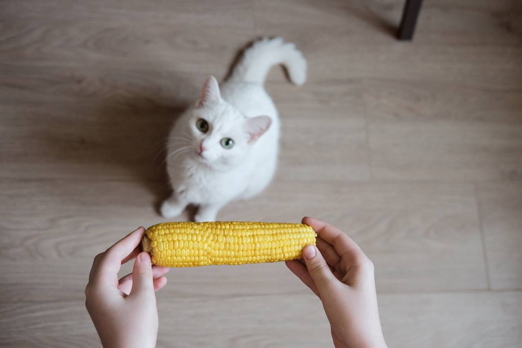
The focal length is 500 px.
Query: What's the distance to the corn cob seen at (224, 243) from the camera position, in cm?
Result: About 62.4 centimeters
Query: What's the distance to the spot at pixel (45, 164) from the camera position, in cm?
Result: About 91.9 centimeters
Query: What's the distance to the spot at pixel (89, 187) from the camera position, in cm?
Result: About 91.9 centimeters
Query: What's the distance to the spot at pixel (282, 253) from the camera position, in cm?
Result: About 64.3 centimeters
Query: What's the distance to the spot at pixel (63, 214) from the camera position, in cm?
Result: About 90.1 centimeters
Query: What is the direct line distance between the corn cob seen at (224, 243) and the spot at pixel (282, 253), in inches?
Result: About 3.0 inches
